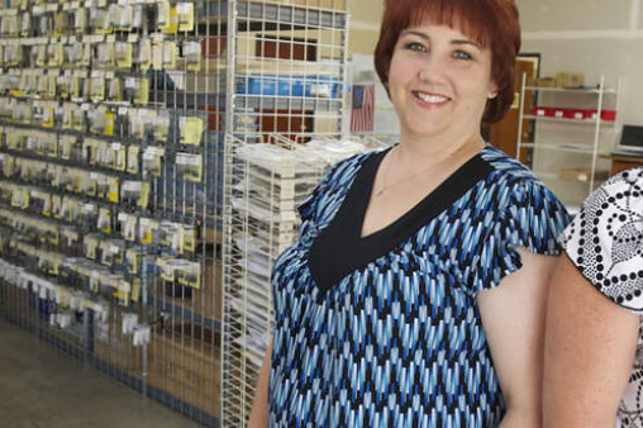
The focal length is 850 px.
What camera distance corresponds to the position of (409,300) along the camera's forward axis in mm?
1183

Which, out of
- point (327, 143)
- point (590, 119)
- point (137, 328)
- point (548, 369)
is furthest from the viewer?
point (590, 119)

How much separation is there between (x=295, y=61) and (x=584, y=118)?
8193 millimetres

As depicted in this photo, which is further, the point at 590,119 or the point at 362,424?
the point at 590,119

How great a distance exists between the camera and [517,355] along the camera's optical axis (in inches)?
45.5

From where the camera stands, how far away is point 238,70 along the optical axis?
363cm

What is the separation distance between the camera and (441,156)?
52.6 inches

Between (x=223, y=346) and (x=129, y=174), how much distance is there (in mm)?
1036

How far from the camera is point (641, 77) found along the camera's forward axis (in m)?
11.1

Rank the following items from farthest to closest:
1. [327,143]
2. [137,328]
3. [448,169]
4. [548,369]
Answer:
[137,328] → [327,143] → [448,169] → [548,369]

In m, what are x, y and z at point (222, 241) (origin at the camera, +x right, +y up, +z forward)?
(-0.43, -0.12, 3.71)

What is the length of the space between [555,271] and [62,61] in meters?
3.96

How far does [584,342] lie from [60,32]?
4.12 m

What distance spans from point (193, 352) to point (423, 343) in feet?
9.91

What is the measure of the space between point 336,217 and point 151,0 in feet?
9.03

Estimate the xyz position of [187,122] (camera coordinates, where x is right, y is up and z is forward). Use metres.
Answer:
(-0.57, 0.39, 3.72)

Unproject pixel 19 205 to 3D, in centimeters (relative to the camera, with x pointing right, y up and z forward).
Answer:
(-175, 4, 500)

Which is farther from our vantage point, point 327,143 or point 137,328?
point 137,328

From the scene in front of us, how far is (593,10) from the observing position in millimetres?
11722

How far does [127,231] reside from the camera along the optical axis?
13.4 ft

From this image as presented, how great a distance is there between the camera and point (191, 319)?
13.1 feet

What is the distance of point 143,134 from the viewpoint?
158 inches

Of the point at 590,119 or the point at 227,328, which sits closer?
the point at 227,328
